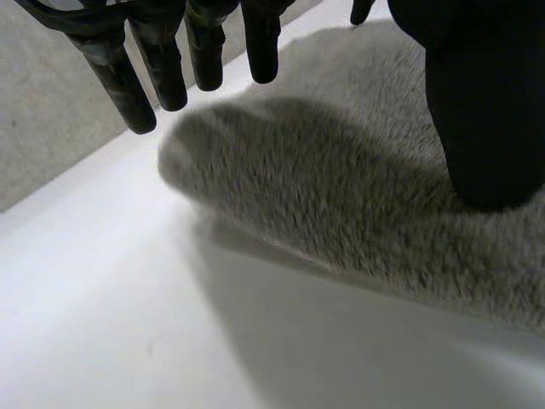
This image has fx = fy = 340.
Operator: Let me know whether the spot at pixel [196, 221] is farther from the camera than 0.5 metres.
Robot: No.
